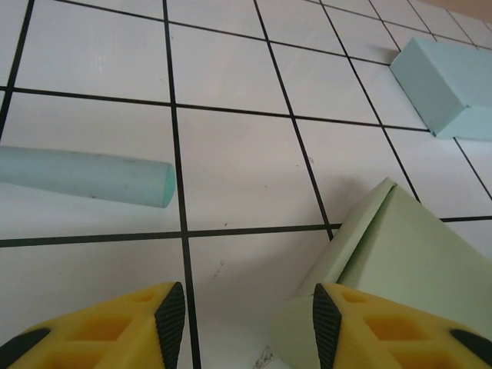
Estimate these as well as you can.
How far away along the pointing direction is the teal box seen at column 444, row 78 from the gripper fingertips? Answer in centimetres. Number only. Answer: 24.7
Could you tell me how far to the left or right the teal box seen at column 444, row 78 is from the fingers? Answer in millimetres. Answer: 196 to the right
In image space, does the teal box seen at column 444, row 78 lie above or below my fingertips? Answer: above
